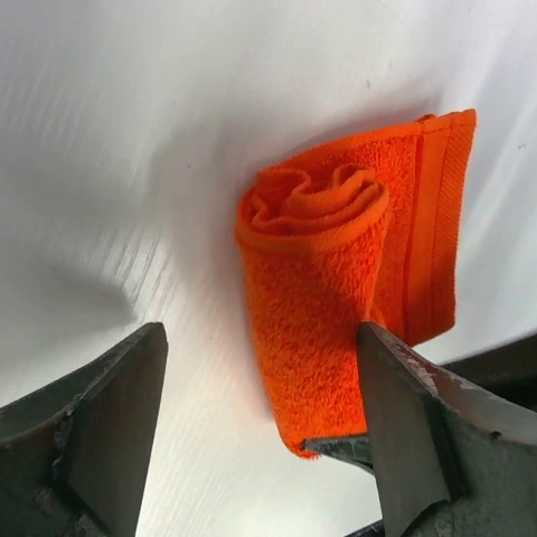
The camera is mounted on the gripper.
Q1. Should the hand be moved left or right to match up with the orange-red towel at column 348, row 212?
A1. Right

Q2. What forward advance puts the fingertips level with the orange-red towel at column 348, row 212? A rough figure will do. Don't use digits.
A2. Twenty-four millimetres

